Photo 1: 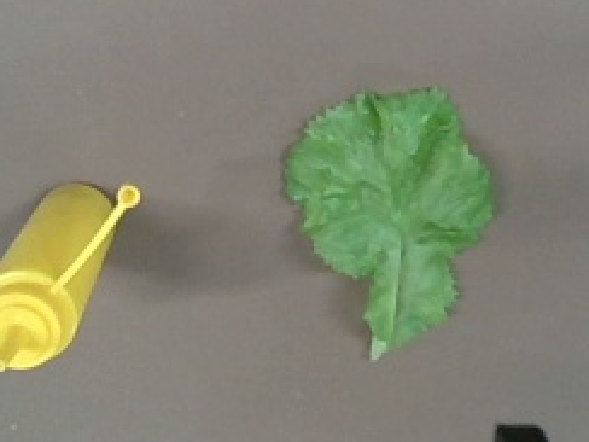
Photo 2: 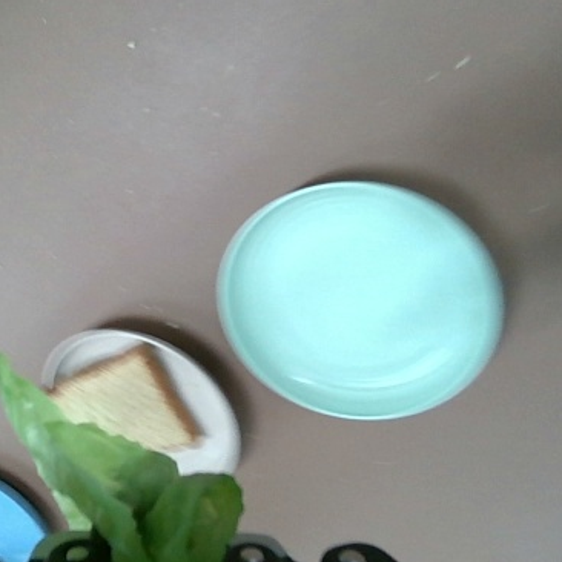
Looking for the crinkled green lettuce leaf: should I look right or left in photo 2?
left
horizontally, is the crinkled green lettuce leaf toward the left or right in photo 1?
right
